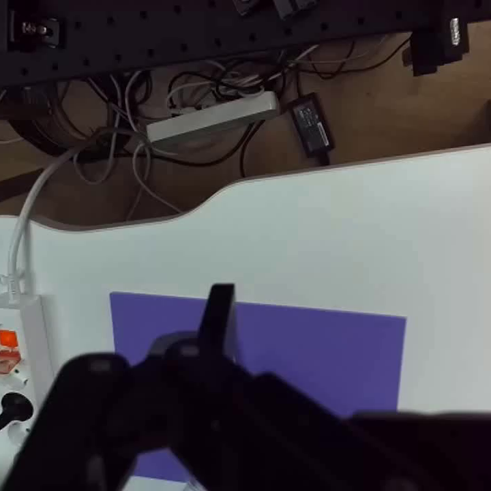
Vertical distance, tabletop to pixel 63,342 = 0 cm
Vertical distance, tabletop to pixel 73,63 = 2 cm
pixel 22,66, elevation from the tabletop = 2 cm
